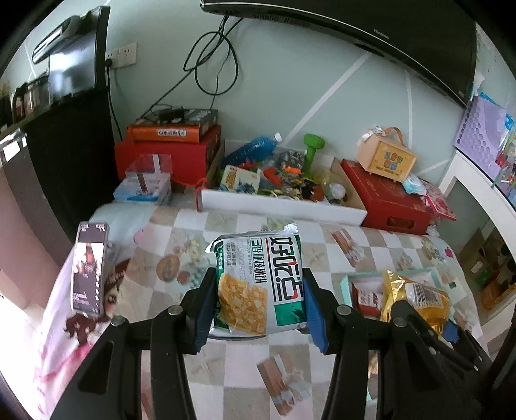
**open gripper how much for the green-and-white snack bag, in mm? Format: JSON**
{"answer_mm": 45}

**Identify the one closer to the camera: the green-and-white snack bag or the checkered table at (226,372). Format: JSON**
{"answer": "green-and-white snack bag"}

